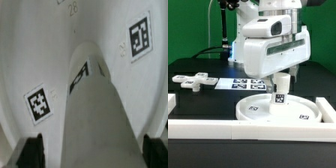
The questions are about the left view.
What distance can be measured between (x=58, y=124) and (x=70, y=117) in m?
0.091

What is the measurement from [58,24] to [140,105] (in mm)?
114

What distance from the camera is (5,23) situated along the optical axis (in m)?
0.118

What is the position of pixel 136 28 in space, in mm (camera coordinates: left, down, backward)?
(-56, -33, -129)

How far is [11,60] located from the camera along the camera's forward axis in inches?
5.02

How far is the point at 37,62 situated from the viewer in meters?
0.131

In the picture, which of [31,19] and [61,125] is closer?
[31,19]

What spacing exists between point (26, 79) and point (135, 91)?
5.04 inches

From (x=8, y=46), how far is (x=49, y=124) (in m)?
0.067

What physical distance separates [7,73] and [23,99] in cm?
2.3

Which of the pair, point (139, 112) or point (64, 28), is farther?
point (139, 112)

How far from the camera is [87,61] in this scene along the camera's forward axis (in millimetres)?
101

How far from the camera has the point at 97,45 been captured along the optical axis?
0.130 m

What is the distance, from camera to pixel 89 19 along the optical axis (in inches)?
4.88

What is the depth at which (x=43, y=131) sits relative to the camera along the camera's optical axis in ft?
0.493

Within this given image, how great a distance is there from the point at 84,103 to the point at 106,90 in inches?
0.58

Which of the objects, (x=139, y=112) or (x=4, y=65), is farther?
(x=139, y=112)

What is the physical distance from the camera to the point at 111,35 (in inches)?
5.09

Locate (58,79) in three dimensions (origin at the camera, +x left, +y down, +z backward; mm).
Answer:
(30, -2, -136)

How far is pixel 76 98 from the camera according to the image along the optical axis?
7.0cm

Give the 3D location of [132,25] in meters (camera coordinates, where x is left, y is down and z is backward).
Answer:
(-0.051, -0.035, -0.128)
